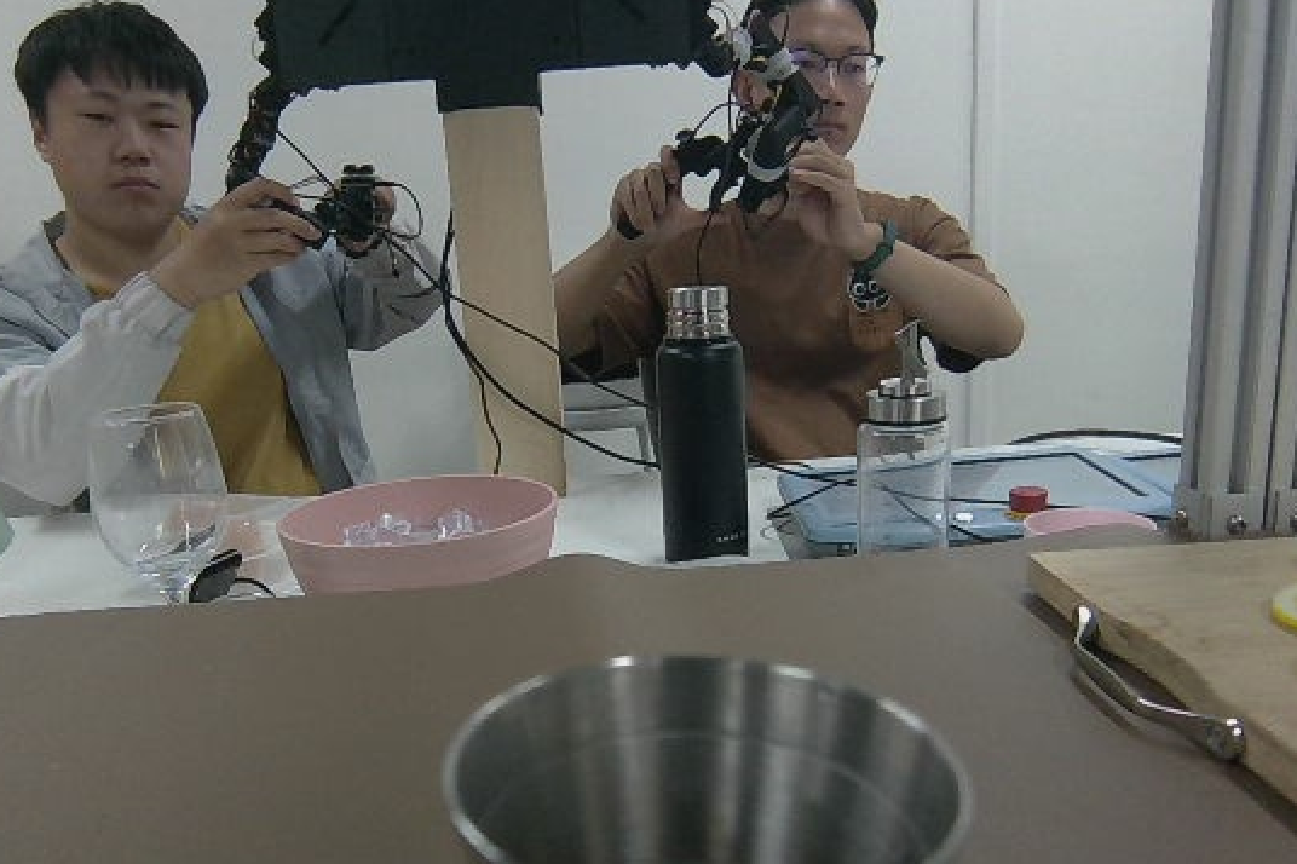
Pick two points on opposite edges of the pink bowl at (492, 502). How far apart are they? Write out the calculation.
Physical size ≈ 18.0 cm
Opposite edges: (282, 543), (555, 521)
Size in the image = √((555 - 282)² + (543 - 521)²) = 274 px
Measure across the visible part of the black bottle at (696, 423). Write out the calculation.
Physical size ≈ 6.8 cm
Opposite edges: (659, 424), (743, 422)
Size in the image = √((743 - 659)² + (424 - 422)²) = 84 px
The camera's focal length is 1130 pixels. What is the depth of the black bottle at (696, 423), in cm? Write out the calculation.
Distance = focal length · physical size / size in the image = 1130 · 6.8 / 84 = 91.5 cm
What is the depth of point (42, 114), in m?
1.238
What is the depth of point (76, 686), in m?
0.493
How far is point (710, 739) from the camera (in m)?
0.213
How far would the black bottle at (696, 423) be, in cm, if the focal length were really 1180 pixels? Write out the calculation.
Distance = focal length · physical size / size in the image = 1180 · 6.8 / 84 = 95.5 cm
